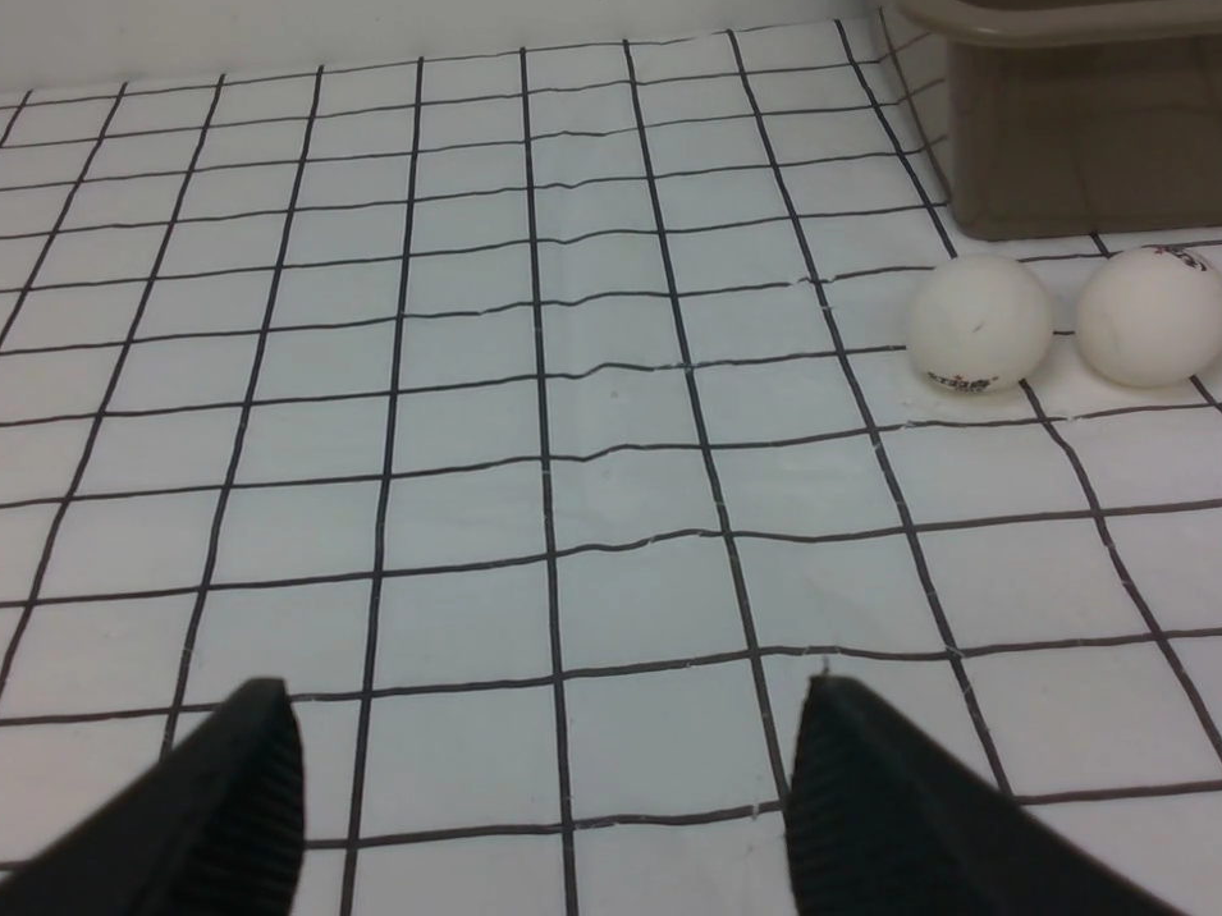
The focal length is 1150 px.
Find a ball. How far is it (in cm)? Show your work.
Pixel: (1157, 316)
Edge pixels: (1153, 247), (1153, 386)
Apparent span = 386 - 247 = 139 px
Physical span: about 3.9 cm
Distance from the camera = focal length * physical span / apparent span = 1150 * 3.9 / 139 = 32.3 cm
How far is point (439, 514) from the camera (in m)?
0.327
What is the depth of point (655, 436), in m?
0.343
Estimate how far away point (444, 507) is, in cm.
33.0
